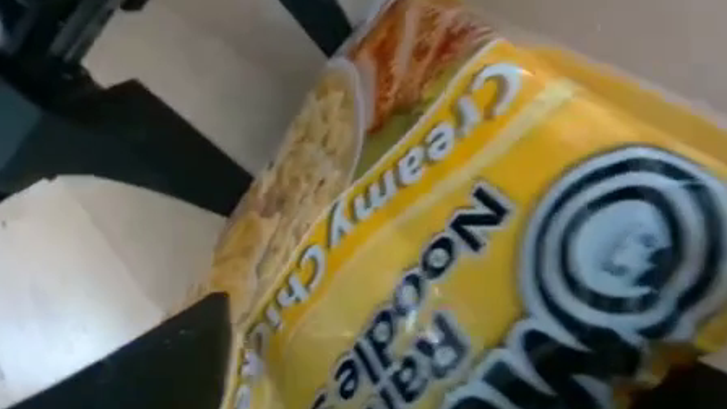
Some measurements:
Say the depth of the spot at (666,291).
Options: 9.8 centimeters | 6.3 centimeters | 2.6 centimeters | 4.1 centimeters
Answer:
6.3 centimeters
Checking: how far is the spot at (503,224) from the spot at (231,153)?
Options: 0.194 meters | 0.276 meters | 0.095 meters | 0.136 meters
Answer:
0.136 meters
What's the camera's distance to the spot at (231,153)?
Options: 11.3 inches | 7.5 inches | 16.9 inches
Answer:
7.5 inches
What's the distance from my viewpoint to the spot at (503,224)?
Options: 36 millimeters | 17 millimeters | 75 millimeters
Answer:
75 millimeters
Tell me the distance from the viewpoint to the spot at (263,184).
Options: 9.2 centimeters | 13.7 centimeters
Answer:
13.7 centimeters
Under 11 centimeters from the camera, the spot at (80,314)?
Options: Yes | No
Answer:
No
